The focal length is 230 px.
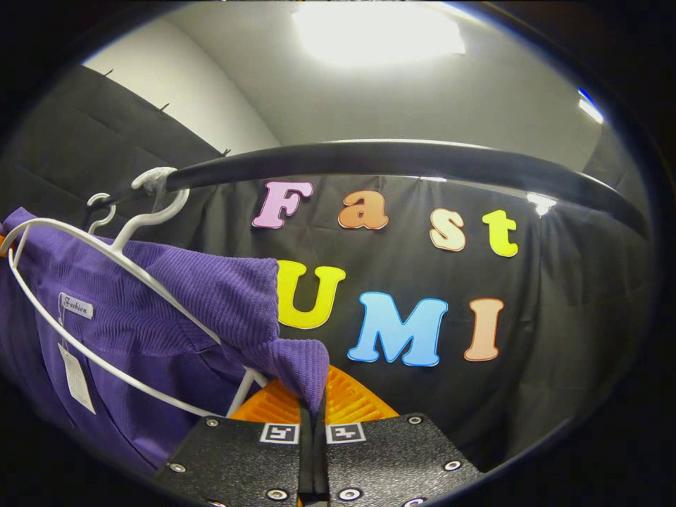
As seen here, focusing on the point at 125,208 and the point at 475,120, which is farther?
the point at 475,120

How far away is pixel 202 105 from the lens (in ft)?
3.996

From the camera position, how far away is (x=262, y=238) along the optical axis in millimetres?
1082

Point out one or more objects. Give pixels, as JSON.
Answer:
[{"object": "sweater", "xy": [156, 331]}]

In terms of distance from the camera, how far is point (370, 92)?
62.88 inches

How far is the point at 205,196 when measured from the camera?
1.235 meters

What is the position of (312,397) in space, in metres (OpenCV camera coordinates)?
(-0.010, 0.076, 0.086)

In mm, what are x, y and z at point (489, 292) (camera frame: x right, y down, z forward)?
(663, 183, 808)

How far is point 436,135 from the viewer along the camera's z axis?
80.68 inches

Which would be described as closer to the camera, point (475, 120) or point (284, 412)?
point (284, 412)

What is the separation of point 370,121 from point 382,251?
1.935 metres

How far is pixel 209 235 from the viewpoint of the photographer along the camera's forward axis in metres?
1.105

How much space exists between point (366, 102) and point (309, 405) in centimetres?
244.1

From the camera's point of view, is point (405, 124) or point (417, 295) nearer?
point (417, 295)

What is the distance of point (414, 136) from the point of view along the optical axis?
2.157m

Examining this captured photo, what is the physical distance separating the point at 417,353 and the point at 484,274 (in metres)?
0.481

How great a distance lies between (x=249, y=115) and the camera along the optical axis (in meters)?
1.846

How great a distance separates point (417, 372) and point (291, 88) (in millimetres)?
2572
